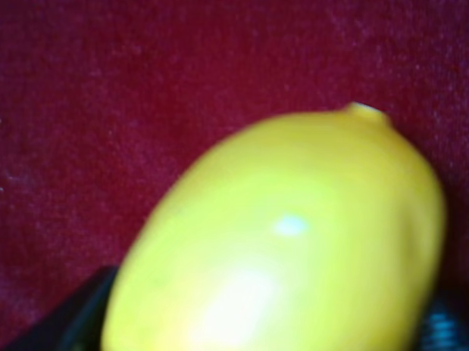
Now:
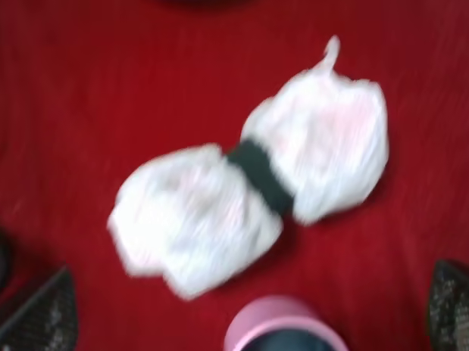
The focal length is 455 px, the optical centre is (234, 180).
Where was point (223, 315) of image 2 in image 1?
out of view
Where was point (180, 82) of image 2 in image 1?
out of view
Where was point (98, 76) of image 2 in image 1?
out of view
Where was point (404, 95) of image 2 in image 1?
out of view
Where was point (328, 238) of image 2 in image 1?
out of view
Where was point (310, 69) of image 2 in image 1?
out of view
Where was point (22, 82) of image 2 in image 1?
out of view
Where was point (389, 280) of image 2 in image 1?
out of view
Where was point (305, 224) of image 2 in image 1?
out of view
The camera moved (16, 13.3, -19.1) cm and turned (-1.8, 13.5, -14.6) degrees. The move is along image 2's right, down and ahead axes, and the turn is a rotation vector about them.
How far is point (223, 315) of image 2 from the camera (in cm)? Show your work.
Same point in image 1: out of view, so can't triangulate
Estimated depth ≈ 36.2 cm
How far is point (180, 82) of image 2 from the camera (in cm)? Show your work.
Same point in image 1: out of view, so can't triangulate
Estimated depth ≈ 33.8 cm
